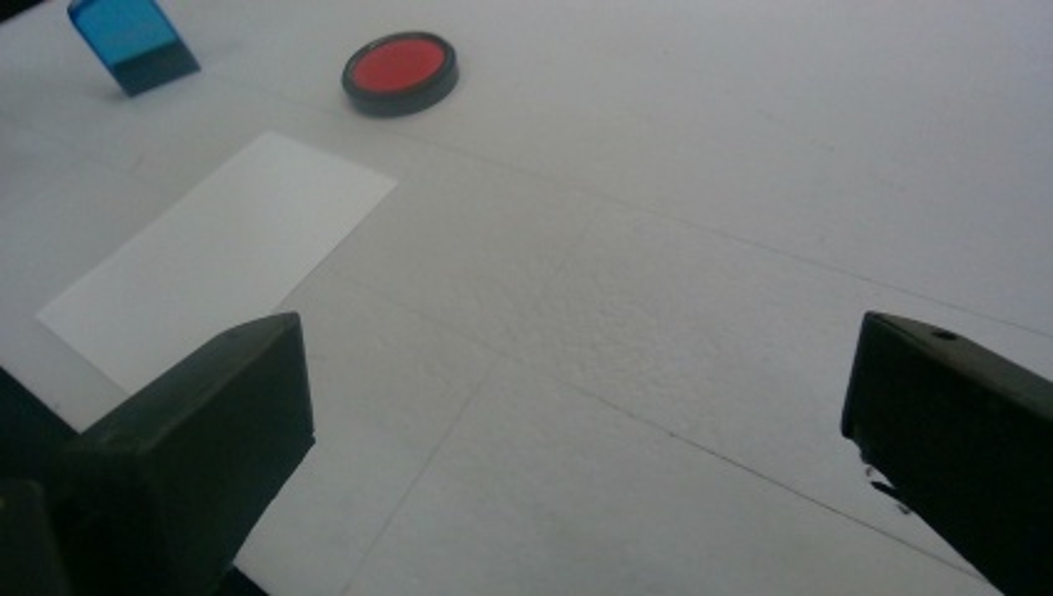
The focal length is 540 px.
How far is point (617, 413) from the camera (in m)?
0.190
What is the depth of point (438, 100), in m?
0.309
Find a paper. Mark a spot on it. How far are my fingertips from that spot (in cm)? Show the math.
Where the fingertips would meet: at (568, 328), depth ≈ 11.2 cm
Paper: at (209, 266), depth ≈ 25.6 cm
Forward = object depth − fingertip depth = 25.6 − 11.2 = 14.4 cm
Right of the fingertips ≈ -16.0 cm
Down from the fingertips ≈ -2.1 cm
Total distance = √(forward² + right² + down²) = √(14.4² + (-16.0)² + (-2.1)²) = 21.6 cm
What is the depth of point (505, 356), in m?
0.209
